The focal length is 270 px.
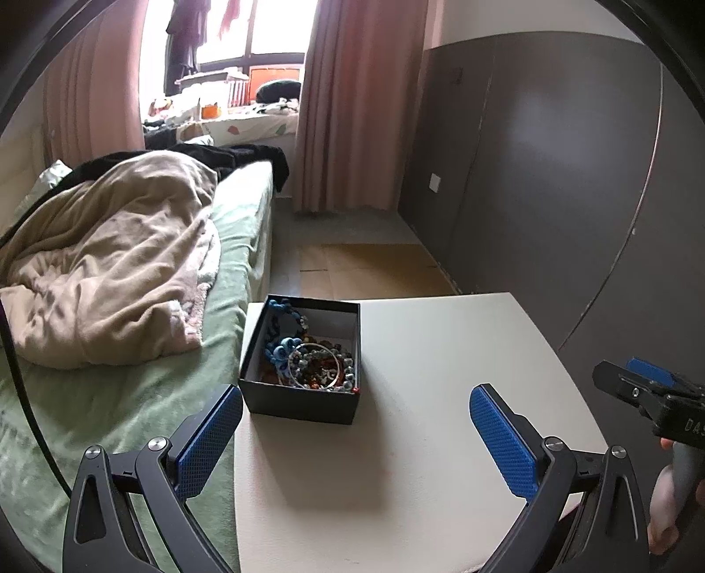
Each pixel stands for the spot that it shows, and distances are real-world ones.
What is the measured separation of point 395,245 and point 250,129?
1.098 meters

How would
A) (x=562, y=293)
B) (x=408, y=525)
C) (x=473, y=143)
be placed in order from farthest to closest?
(x=473, y=143), (x=562, y=293), (x=408, y=525)

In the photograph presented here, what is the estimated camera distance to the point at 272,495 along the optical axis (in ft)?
0.593

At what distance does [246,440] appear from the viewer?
21.6cm

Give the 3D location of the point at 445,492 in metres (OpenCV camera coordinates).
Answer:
(0.083, 0.170, 0.196)

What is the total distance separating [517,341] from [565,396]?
0.374 ft

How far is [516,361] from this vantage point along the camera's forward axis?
12.61 inches

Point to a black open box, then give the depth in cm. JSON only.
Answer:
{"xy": [304, 401], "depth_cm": 21.7}

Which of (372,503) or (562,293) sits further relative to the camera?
(562,293)

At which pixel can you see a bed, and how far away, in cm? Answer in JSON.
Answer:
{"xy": [146, 396], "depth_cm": 22.4}

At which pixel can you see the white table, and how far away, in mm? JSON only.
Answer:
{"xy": [432, 440], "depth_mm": 237}

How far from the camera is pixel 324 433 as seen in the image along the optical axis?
0.768 ft

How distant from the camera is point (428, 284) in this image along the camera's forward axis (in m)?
1.189

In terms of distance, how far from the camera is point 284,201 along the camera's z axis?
1581 millimetres

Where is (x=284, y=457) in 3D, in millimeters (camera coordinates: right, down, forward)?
(-63, 135, 210)

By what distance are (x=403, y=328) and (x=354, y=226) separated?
1.301 m

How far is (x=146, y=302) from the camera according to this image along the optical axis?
0.885ft

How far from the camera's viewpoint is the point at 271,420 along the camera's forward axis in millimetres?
236

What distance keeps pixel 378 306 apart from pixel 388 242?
1.127 metres

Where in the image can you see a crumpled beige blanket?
(110, 273)

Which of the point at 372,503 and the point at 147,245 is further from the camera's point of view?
the point at 147,245
